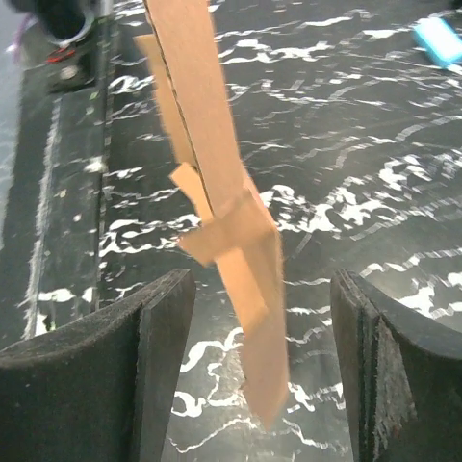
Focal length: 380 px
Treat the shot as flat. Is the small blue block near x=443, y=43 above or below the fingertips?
above
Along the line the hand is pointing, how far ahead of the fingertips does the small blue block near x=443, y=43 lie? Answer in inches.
13.3in
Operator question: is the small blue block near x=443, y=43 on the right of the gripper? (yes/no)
yes
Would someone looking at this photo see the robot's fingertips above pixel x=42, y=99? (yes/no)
no
